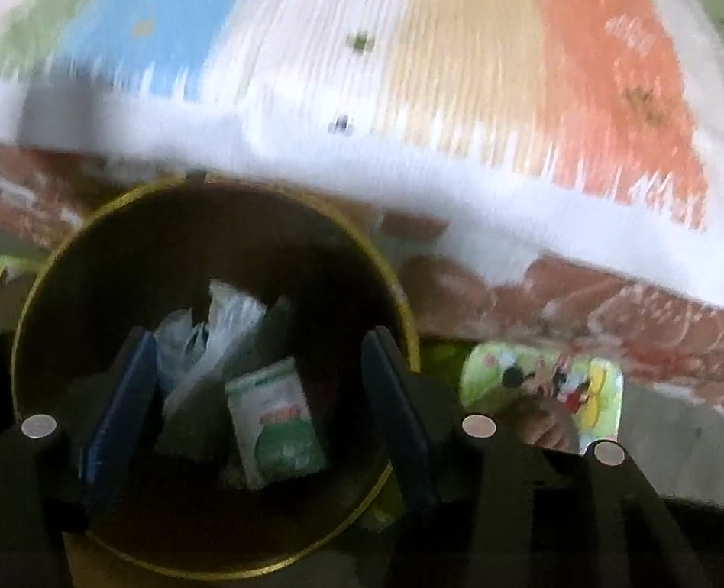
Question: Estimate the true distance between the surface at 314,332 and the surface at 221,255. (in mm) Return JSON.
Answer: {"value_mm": 103}

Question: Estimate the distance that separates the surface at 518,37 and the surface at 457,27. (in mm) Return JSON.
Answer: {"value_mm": 40}

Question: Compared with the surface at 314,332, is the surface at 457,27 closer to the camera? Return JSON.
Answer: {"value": true}

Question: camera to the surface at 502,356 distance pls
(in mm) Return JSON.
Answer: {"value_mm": 518}

